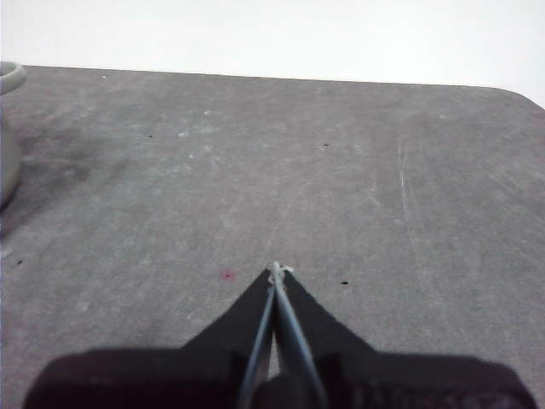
estimated depth of the point at 242,341: 8 cm
camera-to-point at 472,334 distance: 26 cm
the point at 190,288 range from camera: 28 cm
nearer item, the point at 175,319 vs the point at 238,49: the point at 175,319
Euclidean the point at 238,49–the point at 327,288: 54 cm
closer one (the point at 327,288, the point at 210,136): the point at 327,288
